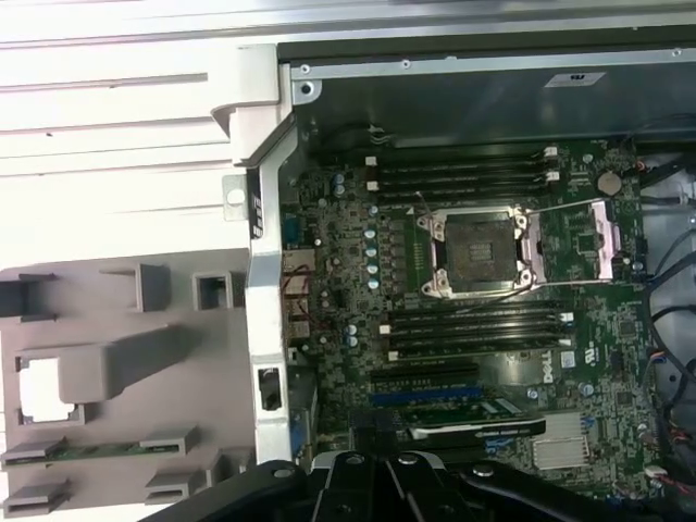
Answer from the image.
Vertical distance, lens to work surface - 37 centimeters
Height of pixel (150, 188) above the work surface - 0 centimeters
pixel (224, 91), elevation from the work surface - 17 centimeters
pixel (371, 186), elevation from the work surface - 3 centimeters
